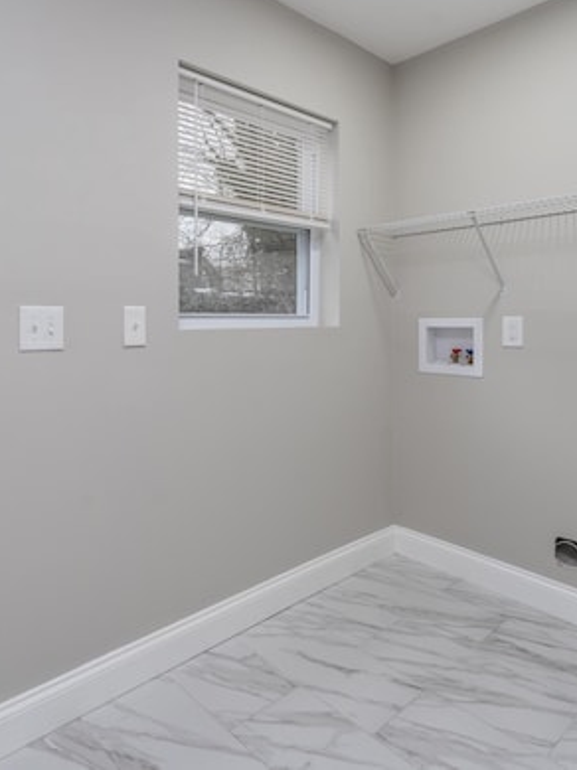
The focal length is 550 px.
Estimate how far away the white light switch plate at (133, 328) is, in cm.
173.0
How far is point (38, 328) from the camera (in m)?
1.523
